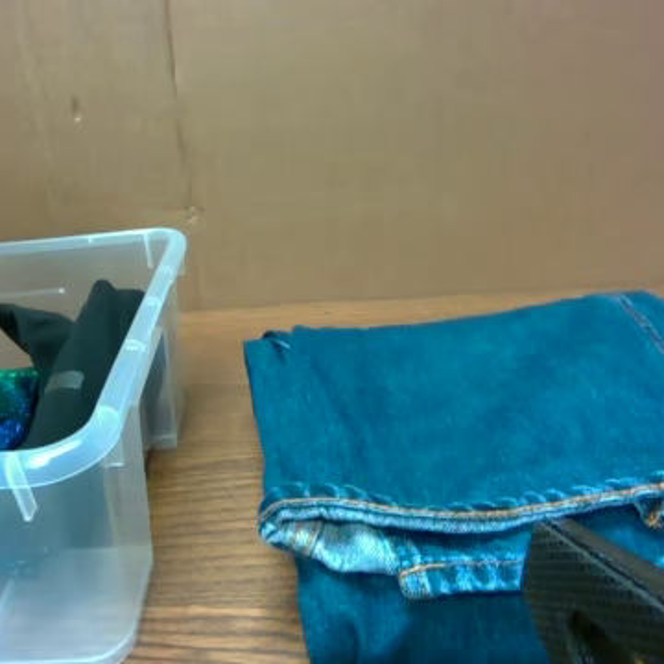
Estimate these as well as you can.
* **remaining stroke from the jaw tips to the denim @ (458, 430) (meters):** 0.211
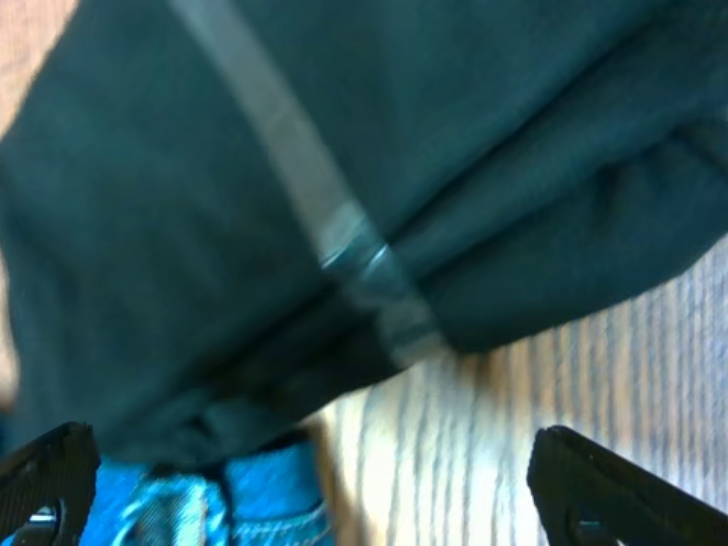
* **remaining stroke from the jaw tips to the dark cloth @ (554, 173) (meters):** 0.025
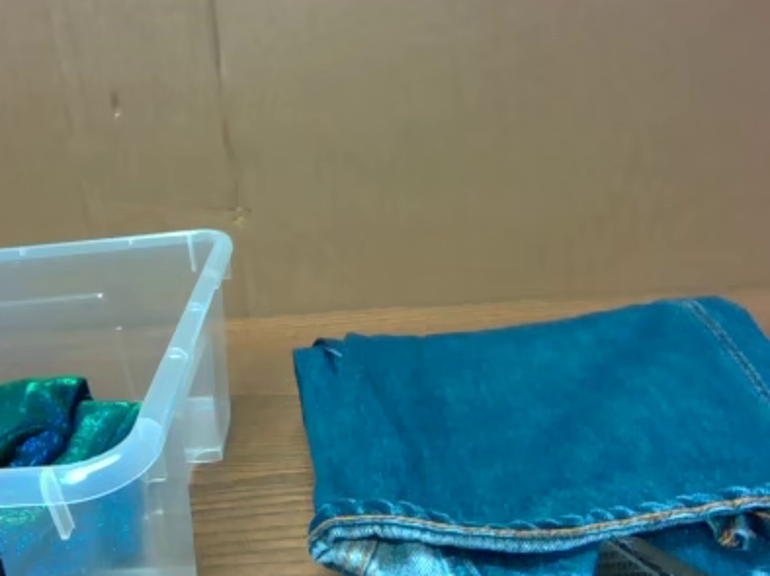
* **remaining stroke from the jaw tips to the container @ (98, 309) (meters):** 0.357
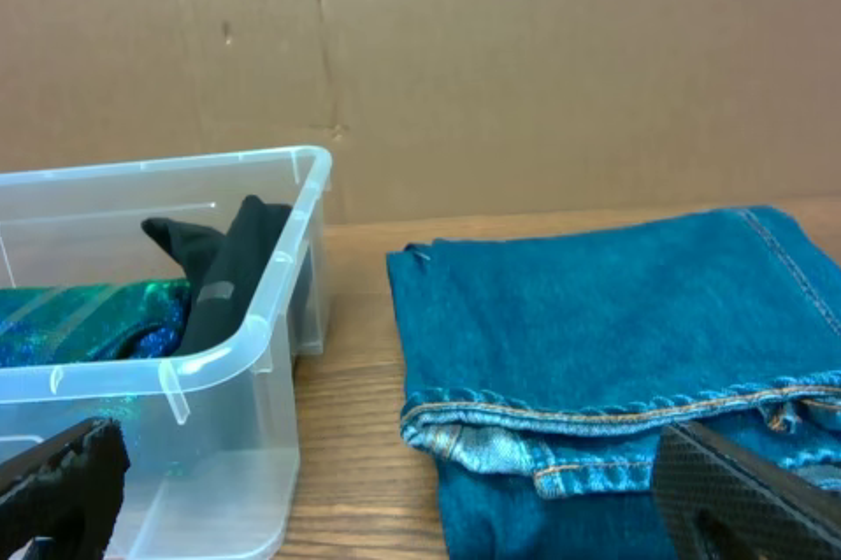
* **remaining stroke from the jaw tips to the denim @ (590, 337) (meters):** 0.212
